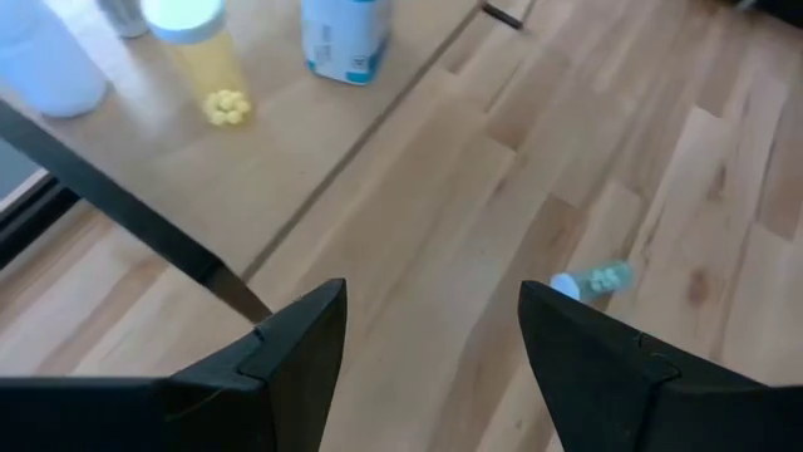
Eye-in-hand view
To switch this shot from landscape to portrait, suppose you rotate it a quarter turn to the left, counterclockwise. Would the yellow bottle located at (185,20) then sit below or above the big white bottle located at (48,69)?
above
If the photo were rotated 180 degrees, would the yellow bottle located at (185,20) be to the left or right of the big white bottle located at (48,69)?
left
